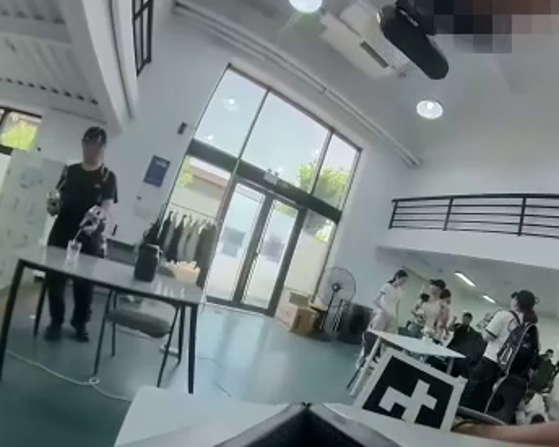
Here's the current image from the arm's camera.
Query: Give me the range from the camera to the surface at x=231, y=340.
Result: 276.7 cm
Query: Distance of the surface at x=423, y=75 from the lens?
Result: 441.7 cm
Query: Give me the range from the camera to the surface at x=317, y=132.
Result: 533.7 cm
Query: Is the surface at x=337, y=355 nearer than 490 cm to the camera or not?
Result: yes
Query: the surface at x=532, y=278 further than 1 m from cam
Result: yes
